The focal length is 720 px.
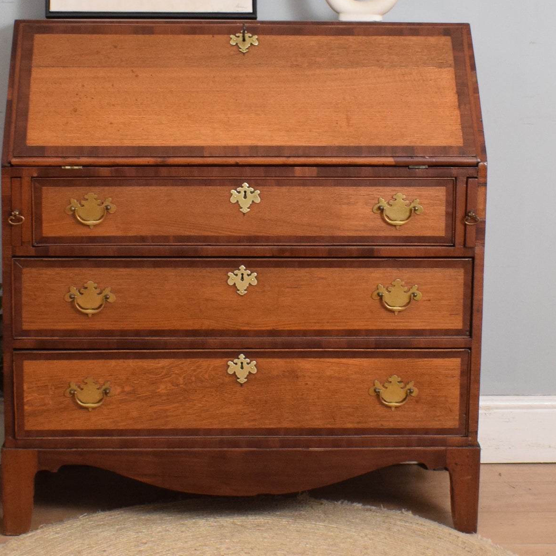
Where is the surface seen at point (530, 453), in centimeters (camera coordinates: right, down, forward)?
(83, 58, 243)

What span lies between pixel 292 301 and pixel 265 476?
45cm

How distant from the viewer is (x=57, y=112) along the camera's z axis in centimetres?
177

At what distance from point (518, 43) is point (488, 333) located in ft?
3.09

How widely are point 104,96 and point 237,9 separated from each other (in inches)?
23.8

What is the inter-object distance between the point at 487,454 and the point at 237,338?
43.3 inches

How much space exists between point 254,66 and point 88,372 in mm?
884

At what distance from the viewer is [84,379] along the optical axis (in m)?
1.80

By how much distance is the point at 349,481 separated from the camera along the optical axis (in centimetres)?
226

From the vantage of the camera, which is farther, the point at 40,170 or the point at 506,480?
the point at 506,480

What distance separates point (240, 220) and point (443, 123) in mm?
562

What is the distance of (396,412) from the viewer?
6.06ft

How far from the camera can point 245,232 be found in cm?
177

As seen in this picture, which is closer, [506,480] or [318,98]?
[318,98]

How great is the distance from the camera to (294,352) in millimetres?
1820

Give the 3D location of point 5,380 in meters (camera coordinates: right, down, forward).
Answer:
(-0.68, 0.25, 1.79)

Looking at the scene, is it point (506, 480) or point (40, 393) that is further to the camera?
point (506, 480)

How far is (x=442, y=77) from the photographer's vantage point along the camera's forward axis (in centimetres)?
186

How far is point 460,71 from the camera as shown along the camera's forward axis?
1.87 meters

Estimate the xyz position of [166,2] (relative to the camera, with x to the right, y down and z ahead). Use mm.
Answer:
(-338, -831, 2156)

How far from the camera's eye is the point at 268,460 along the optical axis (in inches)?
72.5
